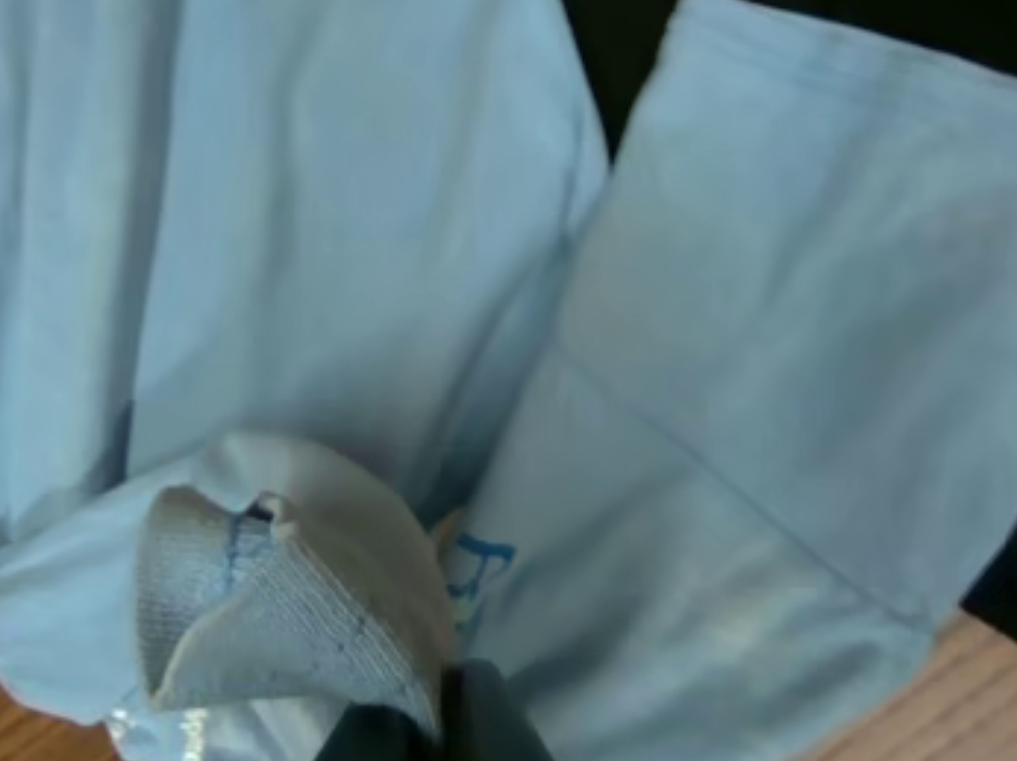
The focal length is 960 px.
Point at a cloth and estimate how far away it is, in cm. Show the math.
Position in the image: (889, 233)
Edges: (549, 350), (1000, 545)
Span in the image = √((1000 - 549)² + (545 - 350)²) = 491 px
Real span ≈ 15.5 cm
Distance from the camera = focal length · real span / span in the image = 960 · 15.5 / 491 = 30.3 cm
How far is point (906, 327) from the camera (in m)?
0.30
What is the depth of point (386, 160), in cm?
33.9
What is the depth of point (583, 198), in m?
0.32
